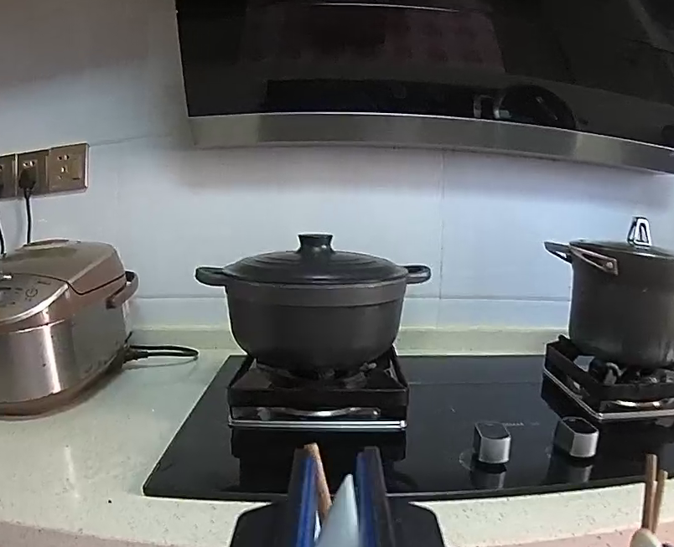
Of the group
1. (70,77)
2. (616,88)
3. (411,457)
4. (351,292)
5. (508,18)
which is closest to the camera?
(411,457)

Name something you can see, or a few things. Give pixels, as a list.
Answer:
- glossy black glass hob (449, 434)

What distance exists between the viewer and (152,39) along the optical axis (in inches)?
35.11

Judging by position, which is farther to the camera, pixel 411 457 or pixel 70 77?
pixel 70 77

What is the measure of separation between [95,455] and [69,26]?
0.860 m

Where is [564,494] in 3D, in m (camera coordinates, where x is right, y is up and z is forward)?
(0.222, -0.208, 0.432)

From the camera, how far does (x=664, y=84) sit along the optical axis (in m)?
0.736

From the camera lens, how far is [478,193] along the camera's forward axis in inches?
36.97

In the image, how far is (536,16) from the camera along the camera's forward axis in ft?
2.269

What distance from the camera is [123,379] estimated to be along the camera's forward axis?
0.762 m

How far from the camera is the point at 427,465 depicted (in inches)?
19.76

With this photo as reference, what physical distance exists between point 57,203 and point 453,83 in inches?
30.35

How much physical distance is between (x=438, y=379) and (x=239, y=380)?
31.6 cm

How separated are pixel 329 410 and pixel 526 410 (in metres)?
0.265

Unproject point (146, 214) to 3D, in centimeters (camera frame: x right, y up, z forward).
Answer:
(-36.1, 11.8, 93.7)

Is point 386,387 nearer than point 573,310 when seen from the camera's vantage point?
Yes

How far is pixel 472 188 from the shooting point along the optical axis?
937 millimetres

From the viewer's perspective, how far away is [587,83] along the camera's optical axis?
75.5cm
